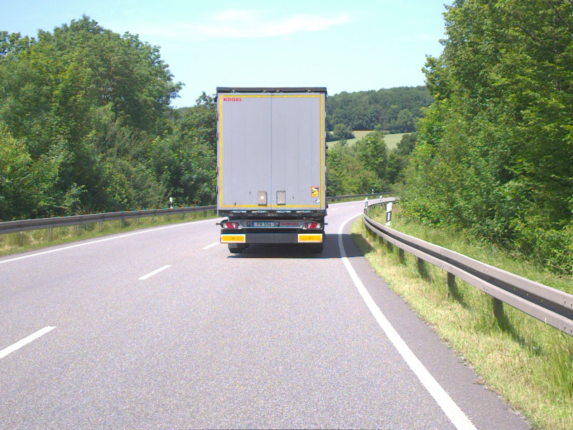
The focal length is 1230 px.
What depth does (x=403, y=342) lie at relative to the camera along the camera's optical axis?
12.6 metres

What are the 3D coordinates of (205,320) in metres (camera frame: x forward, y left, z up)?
(14.59, 0.96, -1.25)

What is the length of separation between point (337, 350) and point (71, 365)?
104 inches

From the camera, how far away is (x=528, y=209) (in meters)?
30.2

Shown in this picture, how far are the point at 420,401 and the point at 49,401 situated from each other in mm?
2712

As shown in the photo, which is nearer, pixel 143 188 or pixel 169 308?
pixel 169 308

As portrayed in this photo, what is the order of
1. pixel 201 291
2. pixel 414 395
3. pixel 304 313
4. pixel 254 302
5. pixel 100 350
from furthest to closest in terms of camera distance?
1. pixel 201 291
2. pixel 254 302
3. pixel 304 313
4. pixel 100 350
5. pixel 414 395

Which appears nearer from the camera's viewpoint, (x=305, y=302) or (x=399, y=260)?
(x=305, y=302)

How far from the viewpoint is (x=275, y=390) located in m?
9.61

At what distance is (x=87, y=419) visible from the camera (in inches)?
332

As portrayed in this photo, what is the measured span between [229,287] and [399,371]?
30.8 ft

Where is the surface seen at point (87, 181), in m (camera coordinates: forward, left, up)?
(57.99, 9.43, 1.59)

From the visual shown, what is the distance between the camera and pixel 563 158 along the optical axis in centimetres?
2572

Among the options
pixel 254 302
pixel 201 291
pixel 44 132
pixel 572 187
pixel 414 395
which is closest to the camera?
pixel 414 395

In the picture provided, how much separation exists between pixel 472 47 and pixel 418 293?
1823 centimetres

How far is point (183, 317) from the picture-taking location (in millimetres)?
15019

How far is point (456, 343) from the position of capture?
12346 millimetres

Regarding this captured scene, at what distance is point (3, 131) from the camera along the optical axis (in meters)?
50.0

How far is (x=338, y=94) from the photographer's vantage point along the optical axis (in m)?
27.6

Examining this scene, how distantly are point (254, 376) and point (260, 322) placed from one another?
13.9 ft

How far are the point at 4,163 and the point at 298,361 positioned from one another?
3176cm

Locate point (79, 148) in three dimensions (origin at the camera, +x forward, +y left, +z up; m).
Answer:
(56.48, 9.55, 3.04)
